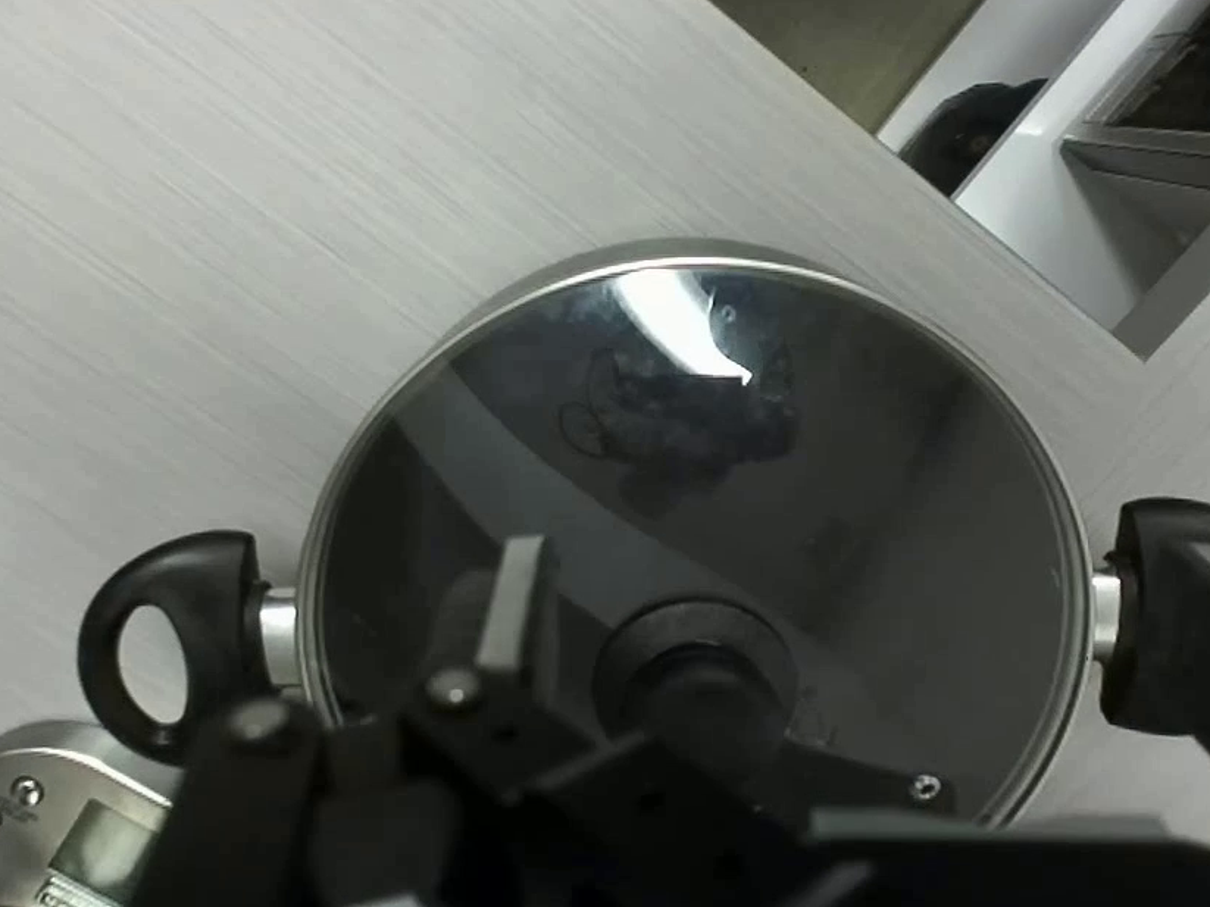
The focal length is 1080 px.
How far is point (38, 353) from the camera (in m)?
0.423
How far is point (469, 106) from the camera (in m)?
0.391
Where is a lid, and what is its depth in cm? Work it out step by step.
Position in the image: (769, 463)
Edges: (357, 436), (1086, 593)
Size in pixels = √((1086 − 357)² + (593 − 436)²) = 746 px
Real size ≈ 22.7 cm
Depth = focal length × real size / size in pixels = 1080 × 22.7 / 746 = 32.9 cm
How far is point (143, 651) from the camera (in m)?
0.447
